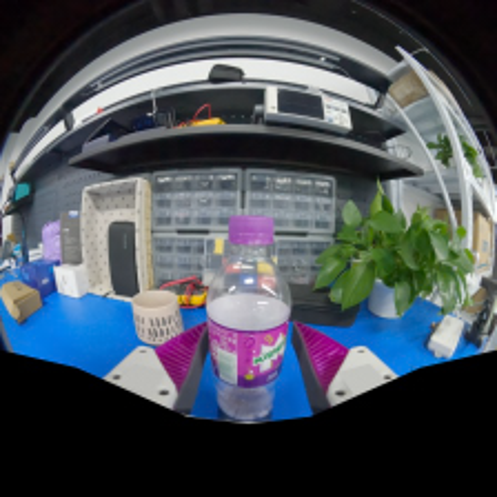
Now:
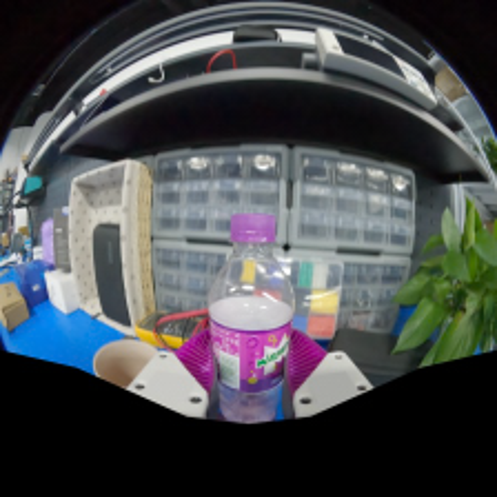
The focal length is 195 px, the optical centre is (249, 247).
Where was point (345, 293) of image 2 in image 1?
[283, 262]
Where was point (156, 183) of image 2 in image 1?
[154, 193]
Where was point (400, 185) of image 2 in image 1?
[322, 188]
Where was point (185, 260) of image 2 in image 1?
[175, 245]
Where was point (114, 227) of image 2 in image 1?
[127, 223]
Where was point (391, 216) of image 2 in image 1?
[314, 209]
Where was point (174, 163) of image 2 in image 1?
[166, 179]
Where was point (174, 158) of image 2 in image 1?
[166, 176]
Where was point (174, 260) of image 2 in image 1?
[167, 246]
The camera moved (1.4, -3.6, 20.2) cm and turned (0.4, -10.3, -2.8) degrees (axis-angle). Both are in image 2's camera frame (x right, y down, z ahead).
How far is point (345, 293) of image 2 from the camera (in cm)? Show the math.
Match in image 1: (283, 262)
Lens distortion: too large to triangulate
Estimated depth ≈ 33.6 cm
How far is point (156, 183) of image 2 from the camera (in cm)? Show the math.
Match in image 1: (154, 193)
Lens distortion: too large to triangulate
Estimated depth ≈ 35.6 cm
